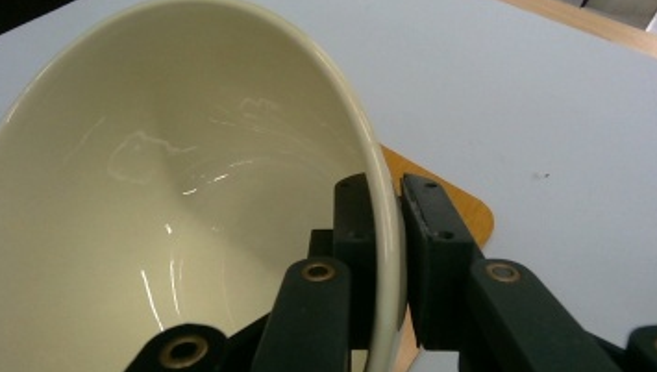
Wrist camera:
Say which is nearer to the lens: the cream bowl near (171, 213) or point (408, 154).
the cream bowl near (171, 213)
depth from camera for point (613, 295)
Answer in centimeters. Roughly is fine. Don't use digits.
seventeen centimetres
How far off is point (582, 308) from whoever took this picture? Answer in centimeters. Roughly is fine. Don't use digits.
sixteen centimetres
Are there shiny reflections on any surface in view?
Yes, there are
what depth is point (487, 285) at
Answer in centimeters. Roughly is fine. Don't use digits.
seven centimetres
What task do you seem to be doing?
Gripping a bowl by its rim
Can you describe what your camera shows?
A black gripper has its jaws on either side of the rim of a glossy cream bowl, with a brown, wood-coloured board partly visible behind it on a pale surface.
